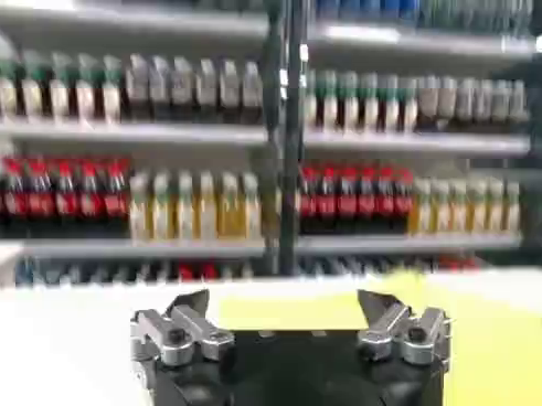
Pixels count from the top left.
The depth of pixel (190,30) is 87.4 cm.
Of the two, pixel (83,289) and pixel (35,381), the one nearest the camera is pixel (35,381).
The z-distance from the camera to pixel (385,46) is 95.7 cm.
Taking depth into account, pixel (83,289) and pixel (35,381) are 17.6 cm apart.
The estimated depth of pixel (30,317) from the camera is 43.3 cm.
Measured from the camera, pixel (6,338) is 39.3 cm away.
